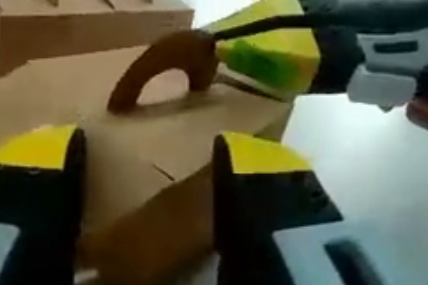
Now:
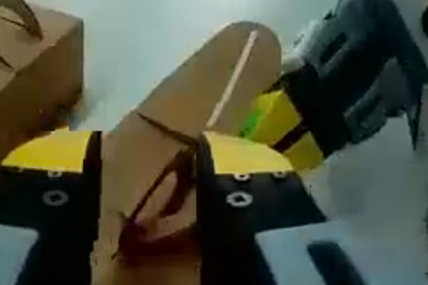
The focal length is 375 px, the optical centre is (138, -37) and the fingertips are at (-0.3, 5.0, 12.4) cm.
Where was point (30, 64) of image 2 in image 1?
[131, 12]
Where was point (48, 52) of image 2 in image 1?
[151, 12]
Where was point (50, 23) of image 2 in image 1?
[163, 0]
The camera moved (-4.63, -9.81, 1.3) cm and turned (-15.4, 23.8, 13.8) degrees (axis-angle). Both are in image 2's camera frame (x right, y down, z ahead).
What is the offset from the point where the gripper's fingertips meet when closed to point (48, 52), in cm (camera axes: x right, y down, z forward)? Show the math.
Same point in image 1: (151, 12)
Lens distortion: small
With the camera's turn undone = (151, 12) rotated by (15.4, -23.8, -13.8) degrees = (-12, -75)
Parallax in y = -75 - 52 = -127 px
Pixels from centre = -75 - (-37) = -38 px
Depth = (focal length * move down - pixels from centre * move ahead) / parallax = (375 * (-9.81) - (-38) * 1.3) / (-127) = (-3678.75 - (-49.4)) / (-127) = -3629.35 / (-127) = 28.6 cm
Right of the camera ≈ -7.2 cm
Down from the camera ≈ 7.0 cm
From the fingertips = (right, down, depth) - fingertips = (-7.2, 7.0, 28.6) - (-0.3, 5.0, 12.4) = (-6.9, 2.0, 16.2) cm
Would the fingertips close on that exact spot? no
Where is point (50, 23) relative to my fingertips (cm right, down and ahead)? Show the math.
Same point in image 1: (163, 0)
Lens distortion: small
With the camera's turn undone = (163, 0) rotated by (15.4, -23.8, -13.8) degrees = (-2, -90)
Parallax in y = -90 - 23 = -113 px
Pixels from centre = -90 - (-37) = -53 px
Depth = (focal length * move down - pixels from centre * move ahead) / parallax = (375 * (-9.81) - (-53) * 1.3) / (-113) = (-3678.75 - (-68.9)) / (-113) = -3609.85 / (-113) = 31.9 cm
Right of the camera ≈ -7.7 cm
Down from the camera ≈ 5.3 cm
From the fingertips = (right, down, depth) - fingertips = (-7.7, 5.3, 31.9) - (-0.3, 5.0, 12.4) = (-7.4, 0.3, 19.5) cm
Would the fingertips close on that exact spot? no
